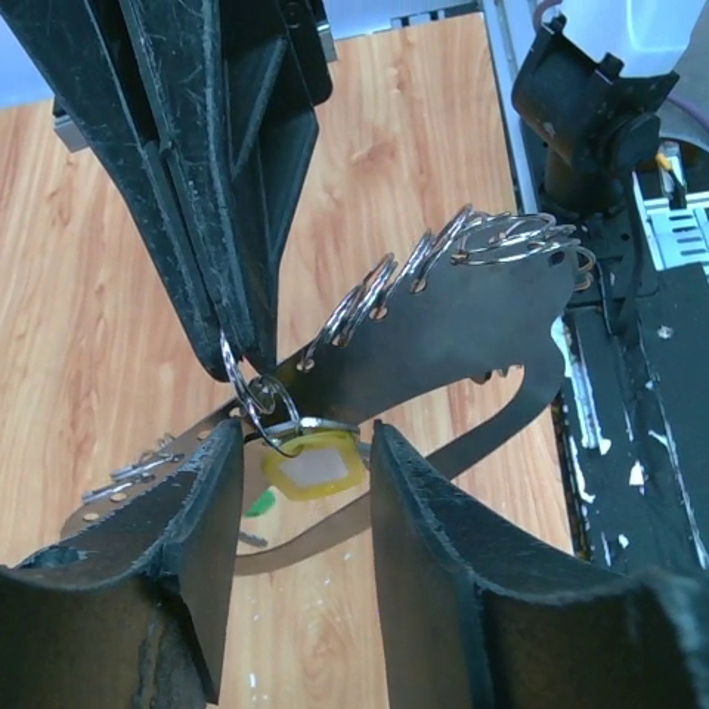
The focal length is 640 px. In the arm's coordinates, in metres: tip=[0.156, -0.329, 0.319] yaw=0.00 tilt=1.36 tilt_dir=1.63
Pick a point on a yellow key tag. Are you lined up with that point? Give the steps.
Yellow key tag: pixel (325, 468)
Where the gripper would land if lowered vertically: (306, 435)
Error right in the picture ≈ 0.003 m
Error up in the picture ≈ -0.008 m
Picture right, in the arm's axes = (cos(yaw), sin(yaw)) = (cos(0.00), sin(0.00)) = (1.000, 0.000)
Picture up, in the arm's axes = (-sin(yaw), cos(yaw)) = (0.000, 1.000)
Move = error right · picture right + error up · picture up = 0.003 · (1.000, 0.000) + (-0.008) · (0.000, 1.000) = (0.003, -0.008) m
New position = tip + move = (0.156, -0.329) + (0.003, -0.008) = (0.159, -0.337) m
Length of the move = √(0.003² + (-0.008)²) = 0.009 m
Lined up (within 0.02 m)? 0.009 < 0.02, so yes
